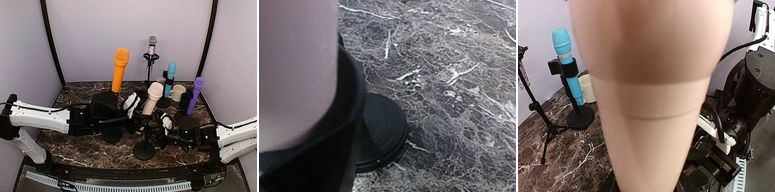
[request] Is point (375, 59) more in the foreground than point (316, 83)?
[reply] No.
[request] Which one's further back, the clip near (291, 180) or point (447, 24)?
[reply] Point (447, 24).
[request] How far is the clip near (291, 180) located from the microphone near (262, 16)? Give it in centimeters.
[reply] 3.4 cm.
